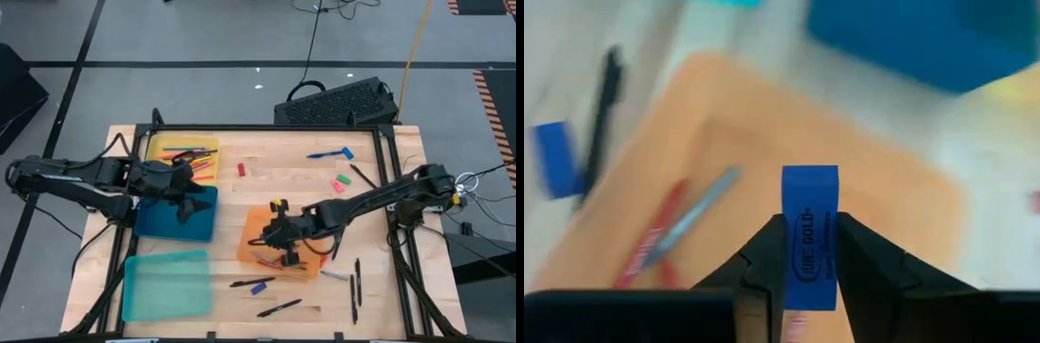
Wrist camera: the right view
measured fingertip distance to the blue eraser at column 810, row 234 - 0.008 meters
